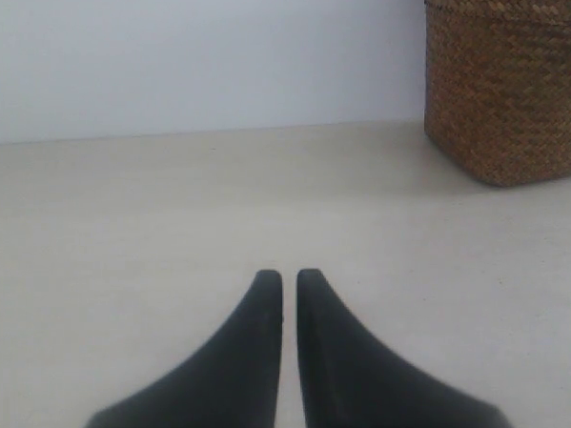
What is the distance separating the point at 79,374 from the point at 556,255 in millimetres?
396

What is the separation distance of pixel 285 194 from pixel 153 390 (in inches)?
18.37

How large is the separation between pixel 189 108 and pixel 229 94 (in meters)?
0.06

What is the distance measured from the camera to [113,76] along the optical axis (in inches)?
24.95

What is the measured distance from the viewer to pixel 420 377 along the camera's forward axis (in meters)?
0.07

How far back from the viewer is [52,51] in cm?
61.1

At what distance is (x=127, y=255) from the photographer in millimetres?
450

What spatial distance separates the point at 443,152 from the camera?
58.9cm

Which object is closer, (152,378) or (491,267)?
(152,378)

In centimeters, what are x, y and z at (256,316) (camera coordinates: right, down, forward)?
(-0.5, 1.8, 8.5)

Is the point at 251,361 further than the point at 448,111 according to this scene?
No

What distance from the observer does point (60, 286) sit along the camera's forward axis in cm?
41.8

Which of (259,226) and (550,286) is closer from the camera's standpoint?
(550,286)

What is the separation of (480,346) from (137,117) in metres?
0.53

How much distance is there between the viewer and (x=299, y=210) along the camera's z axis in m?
0.50

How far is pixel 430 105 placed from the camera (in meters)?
0.57

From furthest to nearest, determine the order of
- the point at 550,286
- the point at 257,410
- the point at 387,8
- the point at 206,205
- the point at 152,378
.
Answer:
the point at 387,8
the point at 206,205
the point at 550,286
the point at 152,378
the point at 257,410

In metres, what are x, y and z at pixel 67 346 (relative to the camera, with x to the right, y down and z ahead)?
(-0.164, 0.099, 0.362)

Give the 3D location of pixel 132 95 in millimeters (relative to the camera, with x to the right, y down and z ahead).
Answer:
(-211, -164, 650)

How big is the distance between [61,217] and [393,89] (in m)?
0.46

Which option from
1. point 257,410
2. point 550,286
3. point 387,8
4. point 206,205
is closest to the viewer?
point 257,410

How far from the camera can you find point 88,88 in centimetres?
64.1

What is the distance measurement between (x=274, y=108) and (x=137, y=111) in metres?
0.19
